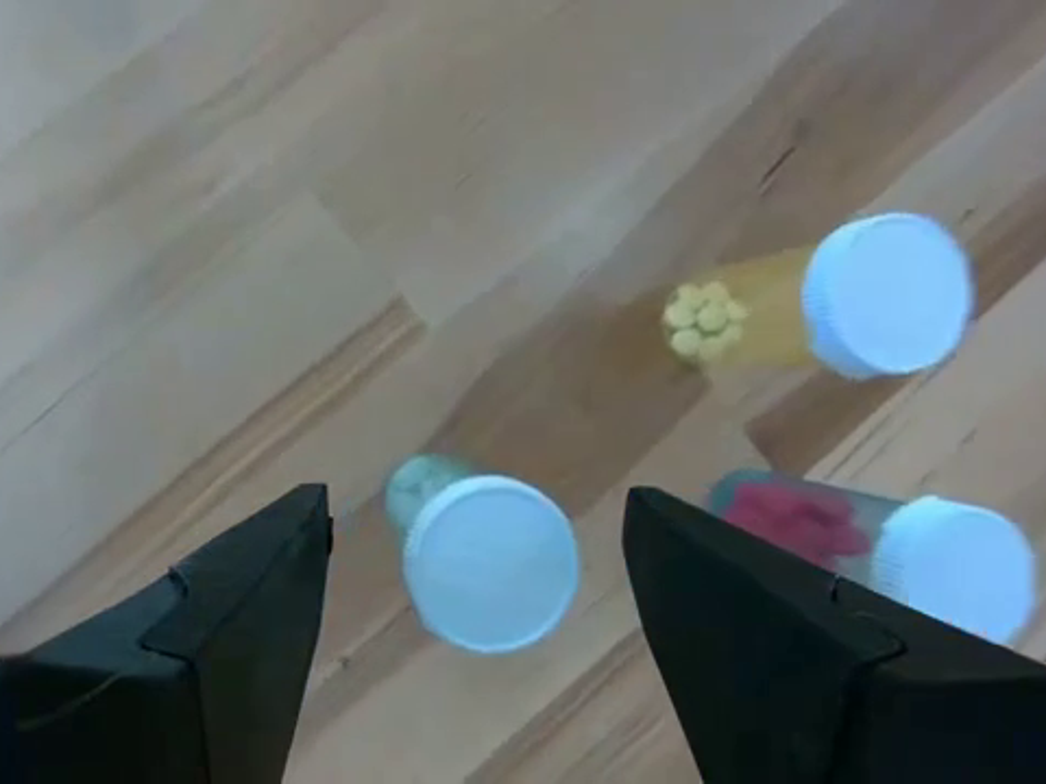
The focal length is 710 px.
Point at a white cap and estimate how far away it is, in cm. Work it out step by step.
Pixel: (888, 279)
Opposite edges: (802, 303), (974, 285)
Apparent size = √((974 - 802)² + (303 - 285)²) = 173 px
True size ≈ 2.7 cm
Depth = focal length · true size / apparent size = 710 · 2.7 / 173 = 11.1 cm
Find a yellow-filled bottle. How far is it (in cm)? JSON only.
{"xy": [853, 305], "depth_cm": 11.1}
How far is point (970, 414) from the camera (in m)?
0.188
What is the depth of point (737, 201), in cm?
17.5
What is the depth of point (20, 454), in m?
0.151
